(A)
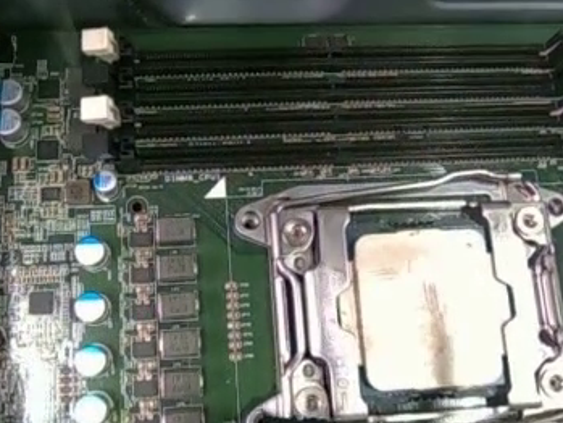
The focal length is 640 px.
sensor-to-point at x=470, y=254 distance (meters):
0.186
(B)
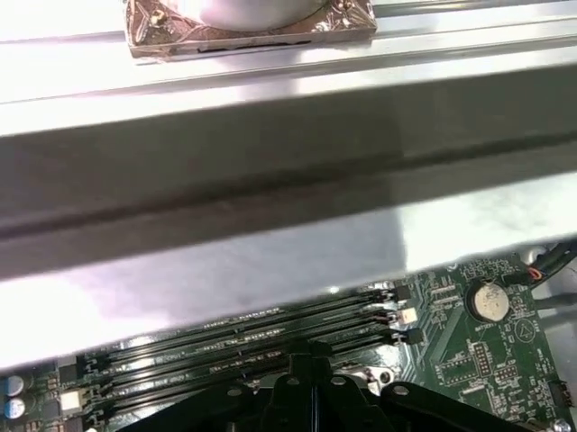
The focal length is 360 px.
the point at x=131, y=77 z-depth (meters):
0.208
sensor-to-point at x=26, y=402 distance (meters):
0.152
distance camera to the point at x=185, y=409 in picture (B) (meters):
0.095
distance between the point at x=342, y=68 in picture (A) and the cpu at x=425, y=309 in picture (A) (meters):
0.077
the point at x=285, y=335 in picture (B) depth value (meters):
0.175
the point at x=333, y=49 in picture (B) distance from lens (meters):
0.233
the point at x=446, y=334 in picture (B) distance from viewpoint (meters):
0.189
